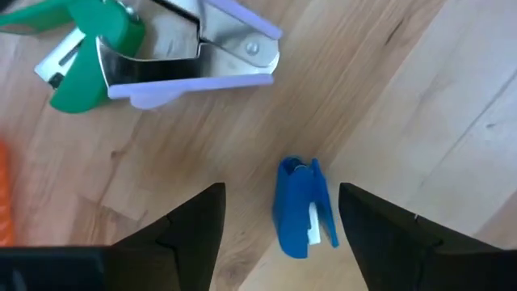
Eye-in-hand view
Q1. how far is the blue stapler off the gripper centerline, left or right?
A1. 0.6 centimeters right

